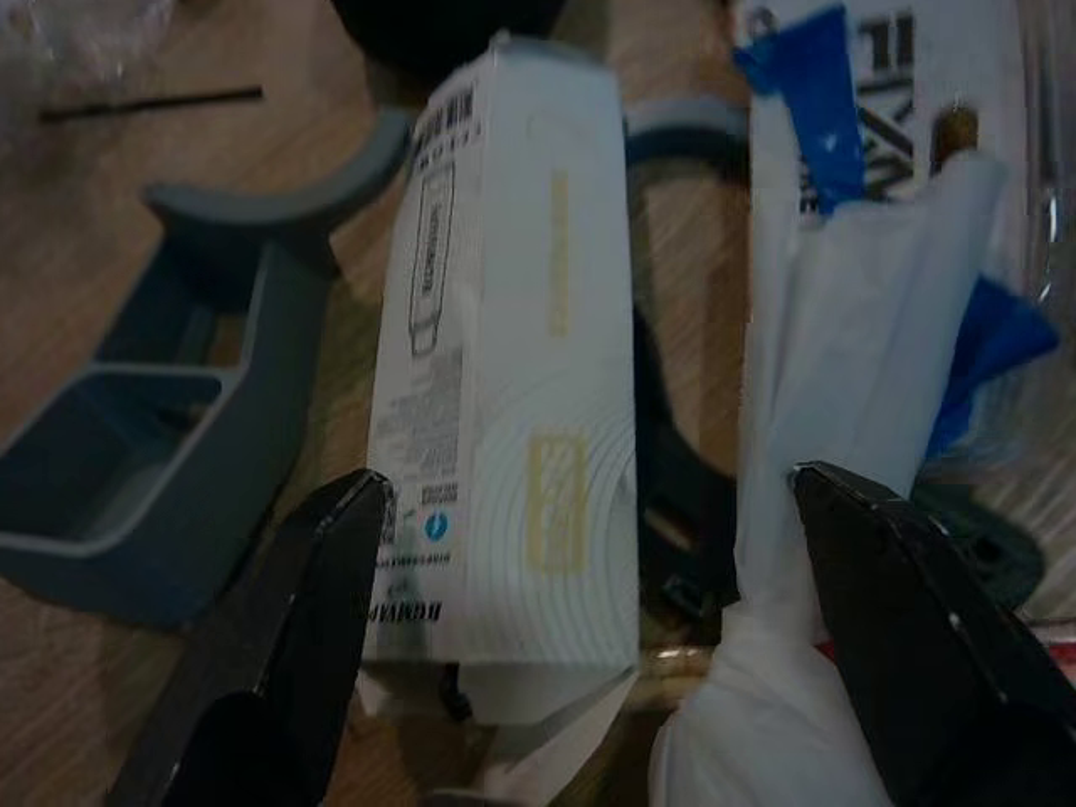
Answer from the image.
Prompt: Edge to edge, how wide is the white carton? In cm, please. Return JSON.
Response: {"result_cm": 5.2}

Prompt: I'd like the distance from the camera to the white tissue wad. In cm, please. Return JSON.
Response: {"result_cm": 11.1}

